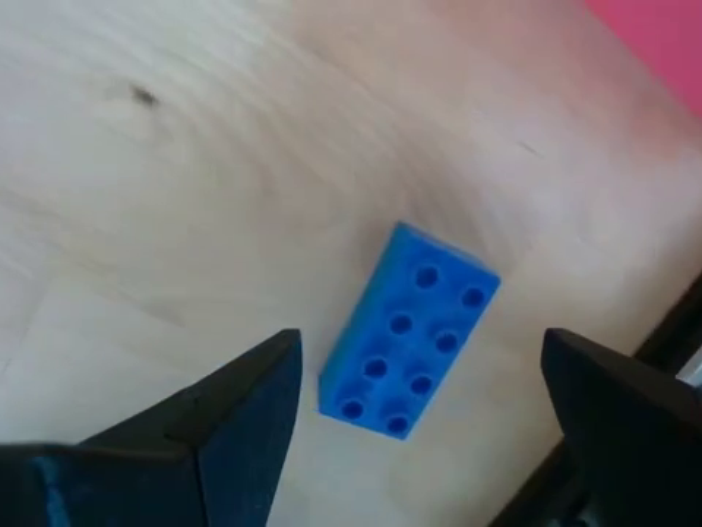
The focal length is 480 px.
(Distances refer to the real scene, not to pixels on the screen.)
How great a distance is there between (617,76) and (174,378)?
0.171 m

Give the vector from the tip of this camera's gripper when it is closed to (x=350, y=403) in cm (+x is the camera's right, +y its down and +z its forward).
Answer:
(-1.7, 2.7, 4.5)

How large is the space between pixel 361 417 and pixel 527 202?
8.9cm

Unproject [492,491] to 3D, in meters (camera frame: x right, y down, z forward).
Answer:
(0.059, 0.094, 0.191)

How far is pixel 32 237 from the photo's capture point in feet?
0.459

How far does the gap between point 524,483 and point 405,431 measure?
0.072 metres

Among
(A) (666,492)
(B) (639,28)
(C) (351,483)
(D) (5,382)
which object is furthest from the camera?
(C) (351,483)

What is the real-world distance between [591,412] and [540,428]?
111 mm

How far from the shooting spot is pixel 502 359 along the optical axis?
170 millimetres

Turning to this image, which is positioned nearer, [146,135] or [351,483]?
[146,135]

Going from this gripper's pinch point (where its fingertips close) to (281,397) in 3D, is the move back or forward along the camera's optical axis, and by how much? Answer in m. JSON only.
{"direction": "back", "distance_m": 0.018}

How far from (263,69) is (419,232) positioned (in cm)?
6.4

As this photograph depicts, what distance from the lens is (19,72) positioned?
126mm

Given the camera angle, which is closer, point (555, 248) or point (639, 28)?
point (639, 28)

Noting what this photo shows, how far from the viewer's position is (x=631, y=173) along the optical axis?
0.492ft

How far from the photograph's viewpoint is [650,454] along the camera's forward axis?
0.222ft

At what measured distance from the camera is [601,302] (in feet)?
0.544

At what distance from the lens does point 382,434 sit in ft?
0.578

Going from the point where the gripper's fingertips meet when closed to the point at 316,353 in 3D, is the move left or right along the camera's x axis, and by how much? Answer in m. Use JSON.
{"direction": "left", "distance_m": 0.028}

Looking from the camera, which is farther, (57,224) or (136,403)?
(136,403)

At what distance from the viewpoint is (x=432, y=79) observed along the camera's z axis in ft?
0.443

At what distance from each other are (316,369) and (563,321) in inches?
3.57

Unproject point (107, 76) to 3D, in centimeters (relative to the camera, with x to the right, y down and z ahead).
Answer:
(-6.4, -4.9, 12.8)

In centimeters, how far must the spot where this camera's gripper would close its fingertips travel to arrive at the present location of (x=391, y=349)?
4.1

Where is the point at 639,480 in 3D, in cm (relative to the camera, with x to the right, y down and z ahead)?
(4.5, 3.4, 7.0)

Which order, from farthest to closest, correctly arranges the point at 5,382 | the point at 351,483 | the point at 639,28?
1. the point at 351,483
2. the point at 5,382
3. the point at 639,28

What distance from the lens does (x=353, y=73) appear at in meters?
0.133
